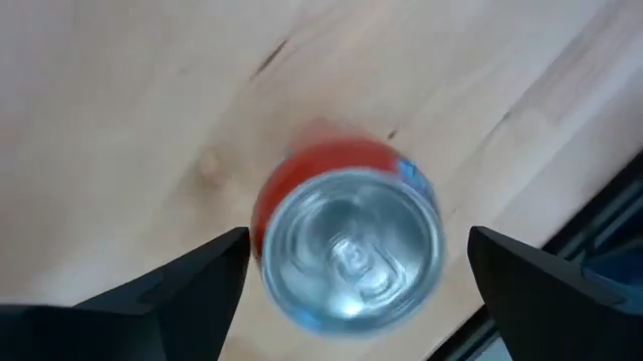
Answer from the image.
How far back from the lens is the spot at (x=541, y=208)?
22.9 centimeters
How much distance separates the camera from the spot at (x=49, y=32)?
17.9 centimeters
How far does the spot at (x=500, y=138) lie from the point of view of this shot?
21.2 centimeters
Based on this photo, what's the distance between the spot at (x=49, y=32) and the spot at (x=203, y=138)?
9.9 centimeters
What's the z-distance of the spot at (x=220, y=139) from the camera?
20.2 centimeters
